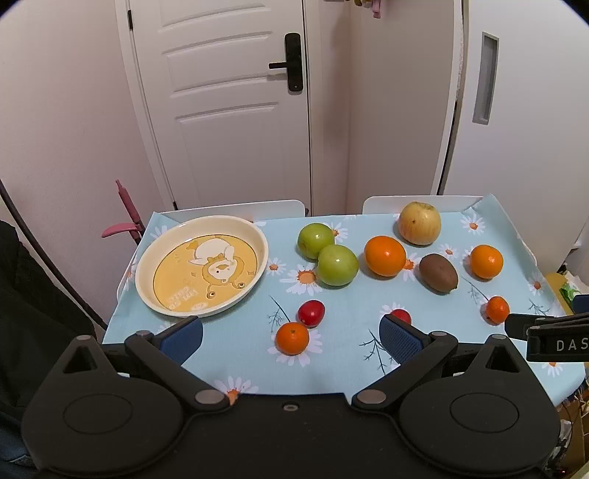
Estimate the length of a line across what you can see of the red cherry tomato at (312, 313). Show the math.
Actual size ≈ 2.9 cm
Endpoints: (302, 305), (321, 320)
Size in the image = sqrt((321 - 302)^2 + (320 - 305)^2) = 24 px
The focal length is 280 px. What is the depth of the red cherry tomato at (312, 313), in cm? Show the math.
Distance = focal length * actual size / size in the image = 280 * 2.9 / 24 = 33.8 cm
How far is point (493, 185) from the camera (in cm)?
52.0
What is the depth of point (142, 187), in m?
1.185
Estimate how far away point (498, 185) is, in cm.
51.9
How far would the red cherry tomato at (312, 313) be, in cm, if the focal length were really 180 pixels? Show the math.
Distance = focal length * actual size / size in the image = 180 * 2.9 / 24 = 21.8 cm
